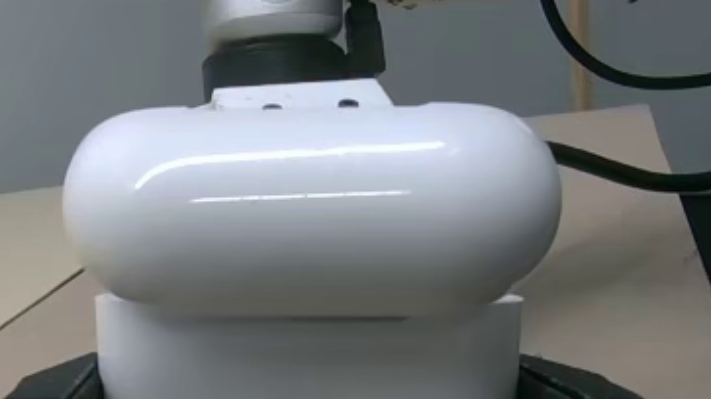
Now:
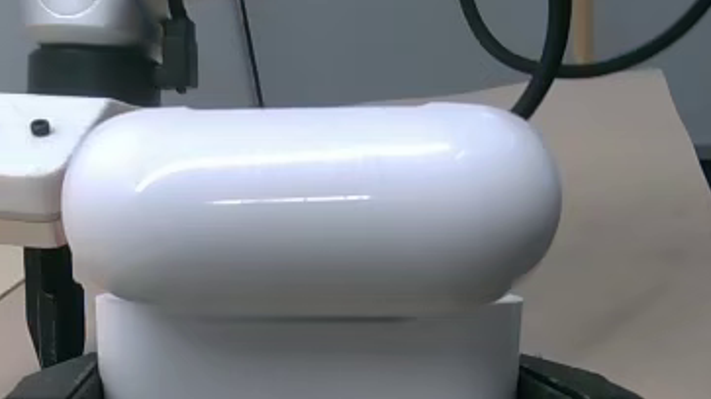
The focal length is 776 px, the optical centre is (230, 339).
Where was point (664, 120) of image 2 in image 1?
[651, 151]
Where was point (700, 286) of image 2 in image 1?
[670, 311]
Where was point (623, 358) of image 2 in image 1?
hidden
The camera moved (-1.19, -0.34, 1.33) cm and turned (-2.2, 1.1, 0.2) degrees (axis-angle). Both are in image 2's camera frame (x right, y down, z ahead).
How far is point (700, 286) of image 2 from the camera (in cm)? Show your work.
In image 1: (670, 311)
Lens distortion: small
Without the rotation = (670, 311) rotated by (2.2, -1.1, -0.2) degrees = (651, 280)
Shift in x = 651 - 700 = -49 px
Pixels from centre = 651 - 230 = 421 px
Depth = (focal length * move right - pixels from centre * move ahead) / shift = (776 * (-1.19) - 421 * 1.33) / (-49) = (-923.44 - 559.93) / (-49) = -1483.37 / (-49) = 30.3 cm
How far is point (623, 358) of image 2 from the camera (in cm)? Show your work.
In image 1: hidden, so can't triangulate
Depth by eye ~ 27.3 cm
